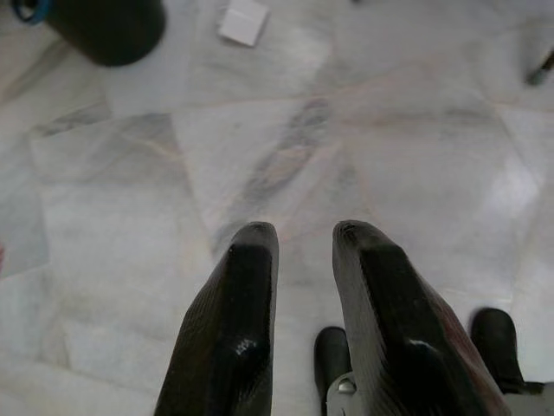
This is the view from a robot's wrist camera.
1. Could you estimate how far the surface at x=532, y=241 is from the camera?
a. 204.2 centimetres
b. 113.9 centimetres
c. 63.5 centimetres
c
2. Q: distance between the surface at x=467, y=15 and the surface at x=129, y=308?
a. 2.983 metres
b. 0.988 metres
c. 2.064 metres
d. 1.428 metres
b
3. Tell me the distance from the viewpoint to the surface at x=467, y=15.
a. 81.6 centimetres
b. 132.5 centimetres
a
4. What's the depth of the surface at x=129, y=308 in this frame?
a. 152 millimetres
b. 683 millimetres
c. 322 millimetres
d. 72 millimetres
b
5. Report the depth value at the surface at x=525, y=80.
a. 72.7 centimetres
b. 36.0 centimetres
a
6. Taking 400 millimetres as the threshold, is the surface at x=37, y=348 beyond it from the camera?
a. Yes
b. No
a
